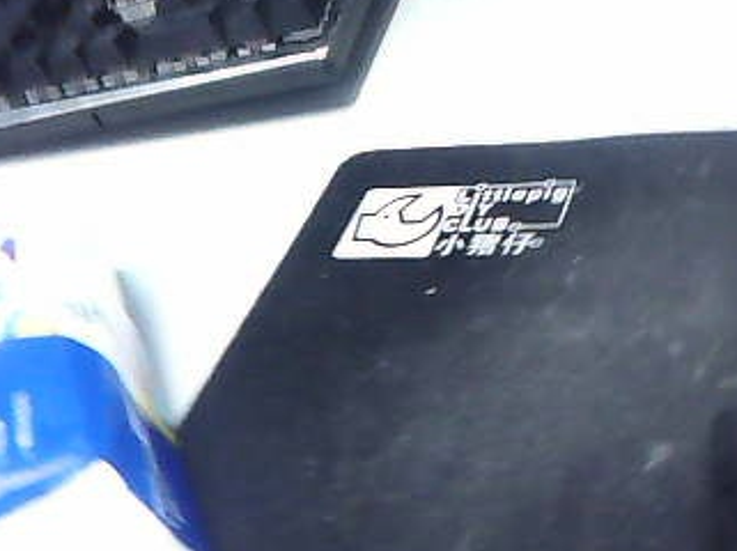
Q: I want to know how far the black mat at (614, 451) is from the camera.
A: 23.7 centimetres or so.
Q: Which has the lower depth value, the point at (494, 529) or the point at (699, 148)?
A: The point at (494, 529).
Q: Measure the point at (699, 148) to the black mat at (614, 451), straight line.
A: Estimated: 11.3 centimetres.
